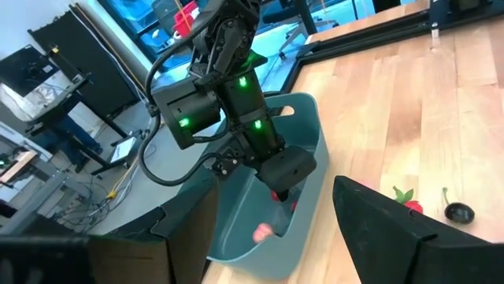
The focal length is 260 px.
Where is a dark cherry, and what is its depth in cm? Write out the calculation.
Location: (459, 213)
Edge pixels: (455, 222), (464, 203)
Size in the image = sqrt((464 - 455)^2 + (222 - 203)^2) = 21 px
Physical size: about 2.3 cm
Depth = focal length * physical size / size in the image = 260 * 2.3 / 21 = 28.5 cm
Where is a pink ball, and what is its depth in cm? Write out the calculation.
Location: (263, 228)
Edge pixels: (252, 237), (271, 226)
Size in the image = sqrt((271 - 252)^2 + (237 - 226)^2) = 22 px
Physical size: about 3.1 cm
Depth = focal length * physical size / size in the image = 260 * 3.1 / 22 = 36.6 cm
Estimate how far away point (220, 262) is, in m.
0.271
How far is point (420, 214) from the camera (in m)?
0.070
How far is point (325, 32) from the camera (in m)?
0.767
